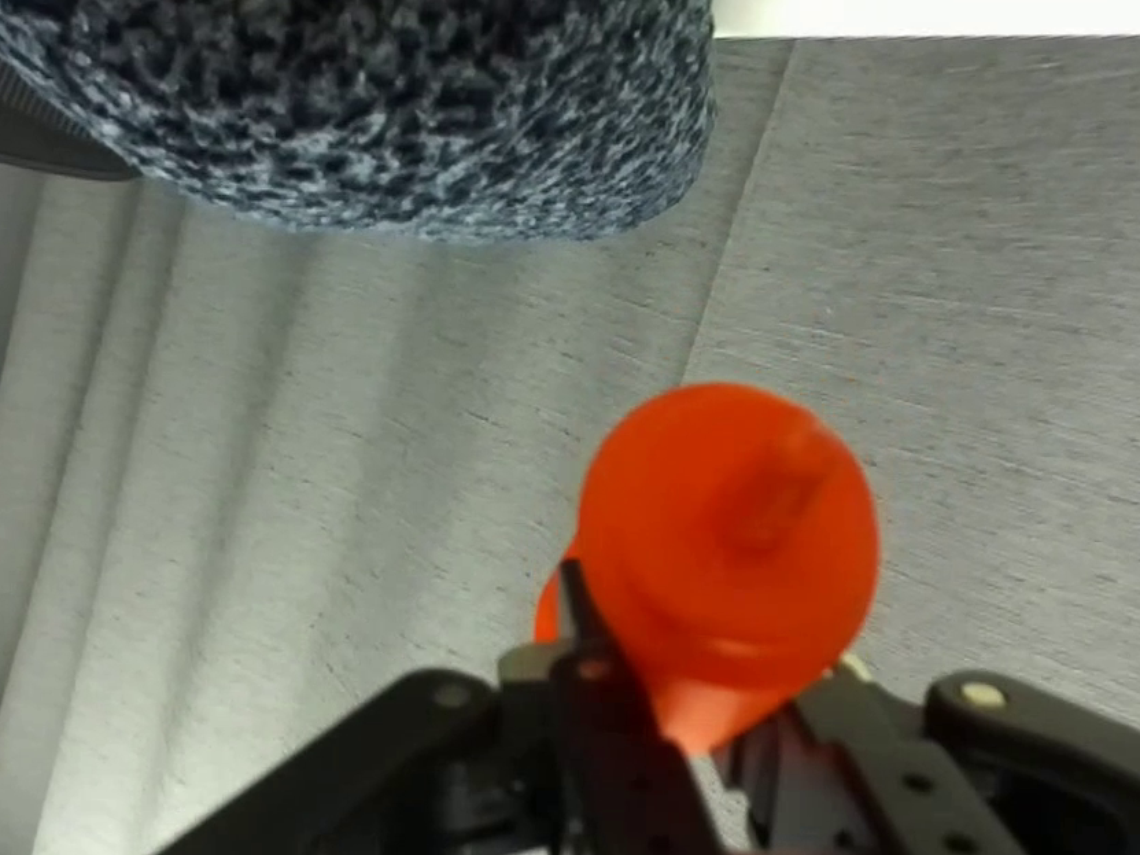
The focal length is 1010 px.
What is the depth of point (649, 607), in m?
0.115
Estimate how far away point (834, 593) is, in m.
0.114
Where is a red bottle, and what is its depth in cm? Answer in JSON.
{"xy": [726, 546], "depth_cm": 11.6}
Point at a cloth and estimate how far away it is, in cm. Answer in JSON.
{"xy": [427, 118], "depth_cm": 27.4}
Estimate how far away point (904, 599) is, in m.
0.719
